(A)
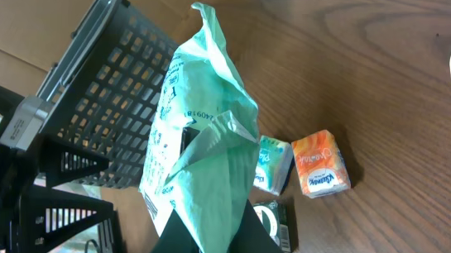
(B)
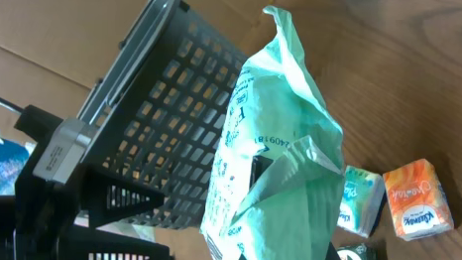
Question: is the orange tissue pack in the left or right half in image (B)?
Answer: right

